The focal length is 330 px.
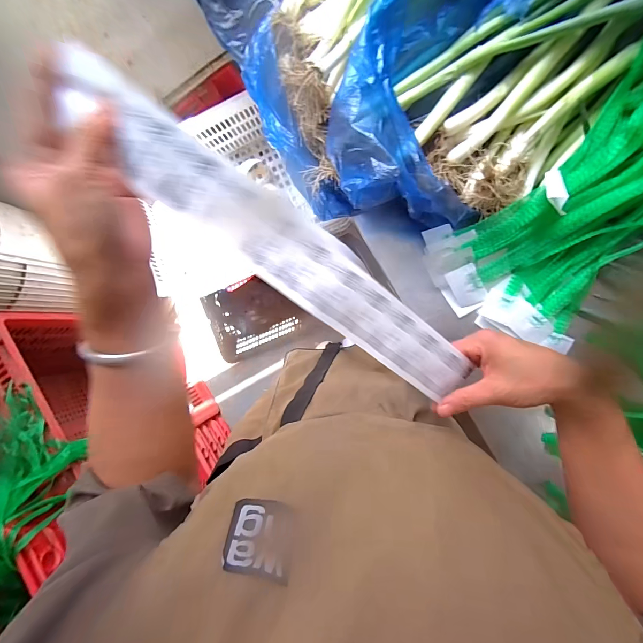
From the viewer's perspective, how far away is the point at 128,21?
0.836 meters

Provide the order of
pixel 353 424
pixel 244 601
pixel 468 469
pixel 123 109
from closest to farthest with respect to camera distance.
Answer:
pixel 244 601
pixel 123 109
pixel 468 469
pixel 353 424

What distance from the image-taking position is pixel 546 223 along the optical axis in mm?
421

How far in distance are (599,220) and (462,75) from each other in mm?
250

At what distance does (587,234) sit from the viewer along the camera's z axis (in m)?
0.431

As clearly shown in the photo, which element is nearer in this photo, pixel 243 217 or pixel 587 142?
pixel 243 217

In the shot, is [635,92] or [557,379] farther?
[635,92]

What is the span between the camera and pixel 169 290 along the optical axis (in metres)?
1.399

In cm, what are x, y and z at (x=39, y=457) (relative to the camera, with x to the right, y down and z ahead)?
(-62.8, 30.3, 72.9)

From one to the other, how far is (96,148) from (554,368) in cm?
37.2

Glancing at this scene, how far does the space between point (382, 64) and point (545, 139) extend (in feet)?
0.751

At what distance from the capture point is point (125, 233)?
0.710 ft

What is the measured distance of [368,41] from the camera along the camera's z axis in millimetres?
365

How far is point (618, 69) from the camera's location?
1.251 feet

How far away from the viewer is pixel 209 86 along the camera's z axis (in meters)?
1.101

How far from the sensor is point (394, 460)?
0.812ft

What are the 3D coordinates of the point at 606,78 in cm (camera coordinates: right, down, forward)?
(33.6, -28.7, 38.6)

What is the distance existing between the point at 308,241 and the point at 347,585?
0.694ft

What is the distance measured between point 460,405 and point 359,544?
0.163 meters

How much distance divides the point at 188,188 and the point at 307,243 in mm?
89

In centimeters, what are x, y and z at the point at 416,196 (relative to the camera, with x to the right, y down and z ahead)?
(11.4, -15.0, 39.2)

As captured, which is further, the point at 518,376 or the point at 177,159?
the point at 518,376

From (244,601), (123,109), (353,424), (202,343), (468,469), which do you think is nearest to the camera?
(244,601)
